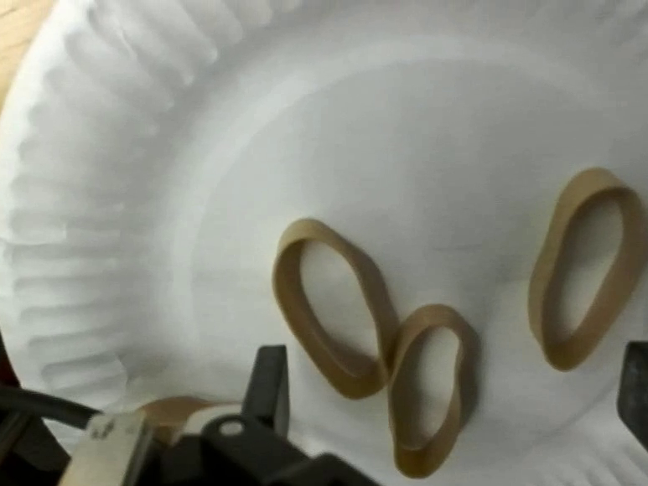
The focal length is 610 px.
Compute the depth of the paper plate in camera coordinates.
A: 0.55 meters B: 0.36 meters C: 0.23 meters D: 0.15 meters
D
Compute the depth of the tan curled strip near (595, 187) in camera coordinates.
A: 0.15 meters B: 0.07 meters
A
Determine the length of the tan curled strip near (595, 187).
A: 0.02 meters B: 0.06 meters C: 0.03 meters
B
